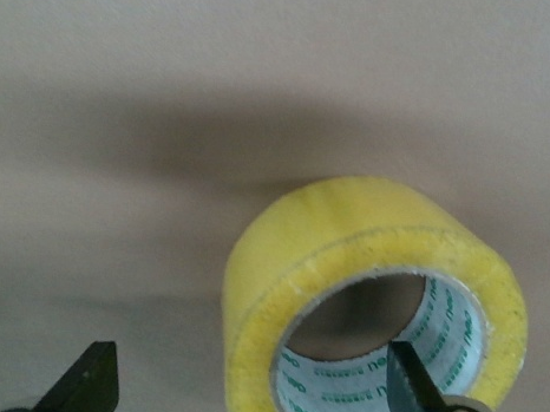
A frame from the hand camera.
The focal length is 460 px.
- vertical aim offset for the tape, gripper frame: up 4.6 cm
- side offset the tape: right 2.9 cm
